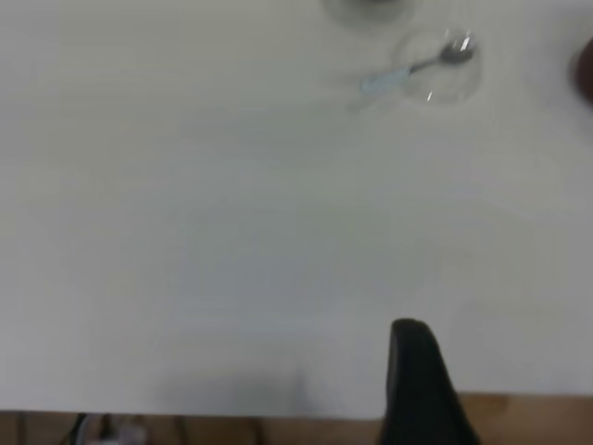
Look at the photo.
Operator: camera to the spot at [157, 75] distance pls
Answer in a sentence.
Robot: It's about 54.1 cm away.
Operator: How distant is the spot at [207, 250] from the spot at [216, 237]? Tell me briefly.
Robot: Somewhere around 1.4 cm.
Operator: How distant is the spot at [46, 311] from the spot at [103, 259]? Tell me briefly.
Robot: Roughly 6.2 cm.
Operator: Checking: how far is the spot at [103, 259] from my camera right now? Tell me briefly.
Robot: About 49.6 cm from the camera.
